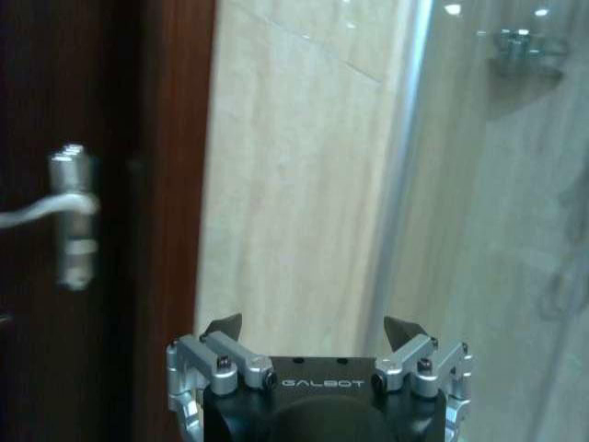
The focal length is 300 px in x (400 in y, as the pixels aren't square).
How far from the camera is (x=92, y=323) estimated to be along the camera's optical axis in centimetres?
43.7

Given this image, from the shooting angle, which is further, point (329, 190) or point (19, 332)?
point (329, 190)

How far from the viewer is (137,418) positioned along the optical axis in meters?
0.481

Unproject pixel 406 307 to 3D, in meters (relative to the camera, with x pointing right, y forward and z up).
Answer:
(0.273, 0.753, -0.155)

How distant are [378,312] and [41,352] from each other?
645 mm

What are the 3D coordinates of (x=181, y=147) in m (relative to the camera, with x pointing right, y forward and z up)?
(-0.148, 0.381, 0.074)

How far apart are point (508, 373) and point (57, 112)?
90.9 cm

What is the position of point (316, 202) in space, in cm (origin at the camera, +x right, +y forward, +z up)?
(3.3, 53.7, 3.0)

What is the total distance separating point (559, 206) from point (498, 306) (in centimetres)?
19.8

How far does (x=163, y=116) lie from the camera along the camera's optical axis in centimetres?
36.4

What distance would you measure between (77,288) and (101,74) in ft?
0.730

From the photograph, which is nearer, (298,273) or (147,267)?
(147,267)

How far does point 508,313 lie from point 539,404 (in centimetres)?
15.6

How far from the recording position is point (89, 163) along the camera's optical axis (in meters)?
0.398

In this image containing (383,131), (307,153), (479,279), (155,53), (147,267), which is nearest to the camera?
(155,53)

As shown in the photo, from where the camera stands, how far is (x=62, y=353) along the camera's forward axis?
42.0 cm

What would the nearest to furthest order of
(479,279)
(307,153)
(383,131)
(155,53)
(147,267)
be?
(155,53) → (147,267) → (307,153) → (383,131) → (479,279)

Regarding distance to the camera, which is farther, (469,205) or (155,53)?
(469,205)

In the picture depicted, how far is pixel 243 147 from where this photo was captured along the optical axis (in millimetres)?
423

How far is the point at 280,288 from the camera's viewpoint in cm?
52.3

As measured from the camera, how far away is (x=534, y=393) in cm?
65.4

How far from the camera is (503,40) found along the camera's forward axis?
650 millimetres

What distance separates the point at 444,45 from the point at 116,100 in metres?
0.677
